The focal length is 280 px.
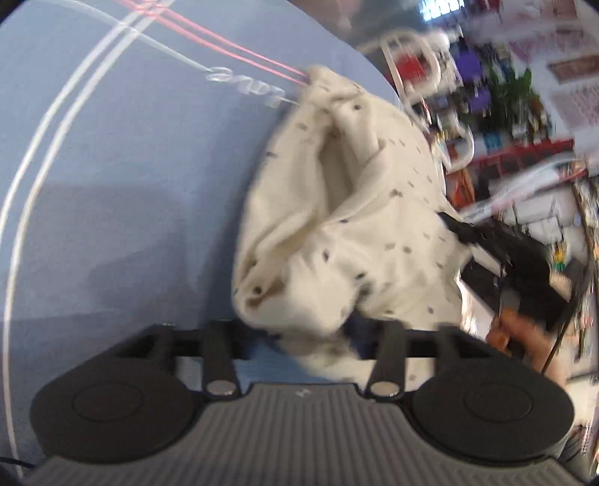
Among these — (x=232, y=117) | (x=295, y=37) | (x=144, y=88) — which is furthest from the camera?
(x=295, y=37)

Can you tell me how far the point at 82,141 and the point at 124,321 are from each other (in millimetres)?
91

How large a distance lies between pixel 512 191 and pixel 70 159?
256.3 cm

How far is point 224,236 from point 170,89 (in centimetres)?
9.9

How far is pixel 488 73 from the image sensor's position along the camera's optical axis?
81.94 inches

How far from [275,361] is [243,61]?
0.222 m

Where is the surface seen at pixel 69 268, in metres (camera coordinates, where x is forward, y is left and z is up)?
(0.087, 0.099, -0.011)

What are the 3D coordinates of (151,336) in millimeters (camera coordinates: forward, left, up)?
(82, 52, -32)

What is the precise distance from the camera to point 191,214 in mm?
141

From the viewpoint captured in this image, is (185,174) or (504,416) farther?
(185,174)

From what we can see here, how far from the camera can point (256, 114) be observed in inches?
7.46

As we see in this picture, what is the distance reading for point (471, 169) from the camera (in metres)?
2.170

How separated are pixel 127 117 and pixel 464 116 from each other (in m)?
1.028

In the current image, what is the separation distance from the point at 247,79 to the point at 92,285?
0.182m

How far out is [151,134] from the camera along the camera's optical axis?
129mm

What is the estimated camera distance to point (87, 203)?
0.326 ft

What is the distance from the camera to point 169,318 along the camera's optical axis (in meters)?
0.121

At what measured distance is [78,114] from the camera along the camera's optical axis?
0.098m

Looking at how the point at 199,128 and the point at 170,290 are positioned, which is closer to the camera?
the point at 170,290

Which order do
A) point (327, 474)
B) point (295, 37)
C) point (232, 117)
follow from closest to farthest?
point (327, 474) < point (232, 117) < point (295, 37)

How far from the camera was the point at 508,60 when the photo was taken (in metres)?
1.997

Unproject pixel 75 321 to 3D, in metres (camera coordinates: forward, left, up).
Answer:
(0.086, 0.097, -0.033)

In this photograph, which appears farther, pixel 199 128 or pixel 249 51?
pixel 249 51
